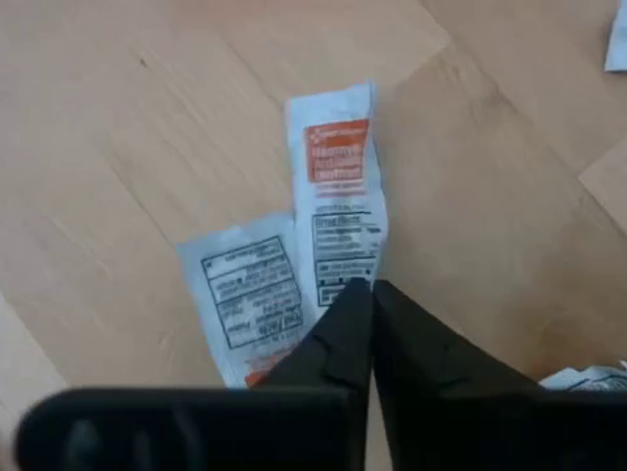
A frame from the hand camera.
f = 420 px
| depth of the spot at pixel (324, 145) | 11.4 cm. |
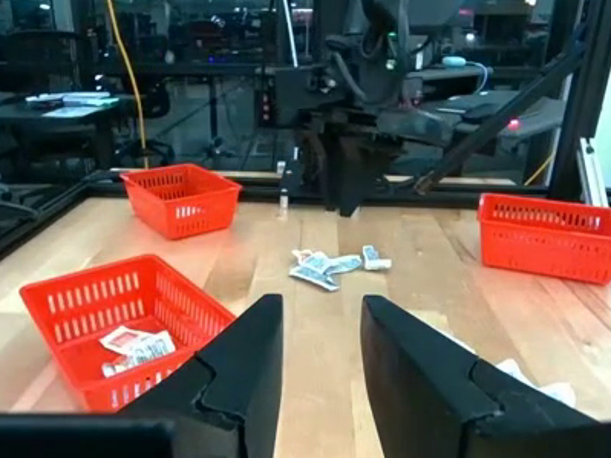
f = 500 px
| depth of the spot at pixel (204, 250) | 58.4 cm. |
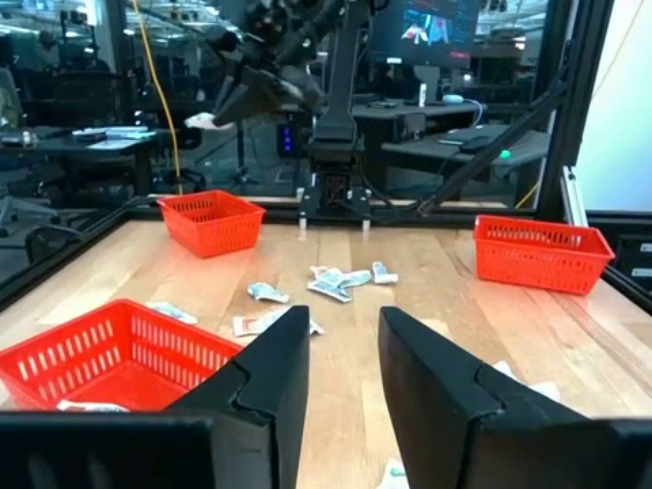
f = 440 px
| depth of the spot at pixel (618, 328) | 47.0 cm. |
